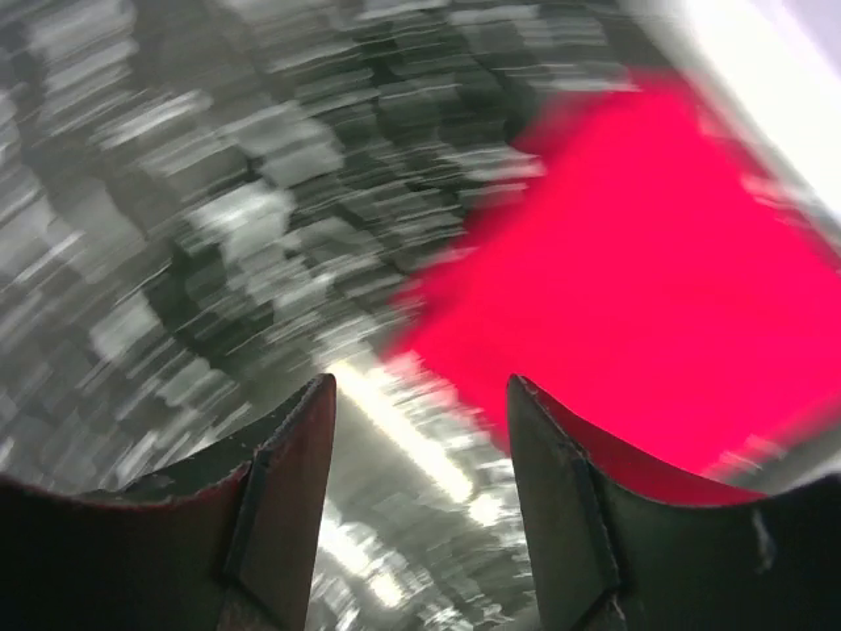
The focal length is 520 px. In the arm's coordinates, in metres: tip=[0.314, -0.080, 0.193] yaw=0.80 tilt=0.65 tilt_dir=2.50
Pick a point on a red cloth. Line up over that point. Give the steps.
Red cloth: at (661, 301)
Spot straight below the gripper: (451, 286)
Error right in the image ≈ 0.131 m
Error up in the image ≈ -0.008 m
Image right, in the arm's axes = (cos(yaw), sin(yaw)) = (cos(0.80), sin(0.80)) = (0.697, 0.717)
Image up, in the arm's axes = (-sin(yaw), cos(yaw)) = (-0.717, 0.697)
Move = error right · image right + error up · image up = 0.131 · (0.697, 0.717) + (-0.008) · (-0.717, 0.697) = (0.097, 0.088) m
Goal = tip + move = (0.314, -0.080) + (0.097, 0.088) = (0.411, 0.008) m
Length of the move = √(0.097² + 0.088²) = 0.131 m
Lined up already (within 0.02 m)? 0.131 ≥ 0.02, so no
